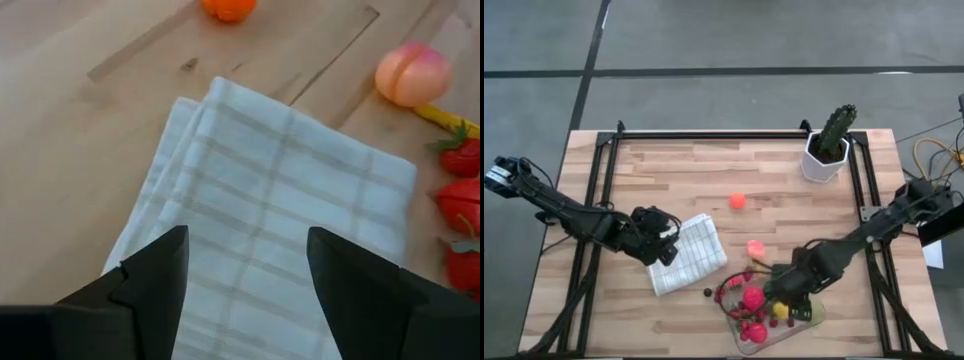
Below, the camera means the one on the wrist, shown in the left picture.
(1) Is the cloth near [277, 220] to the gripper's left or to its right?
Solution: I'd say right.
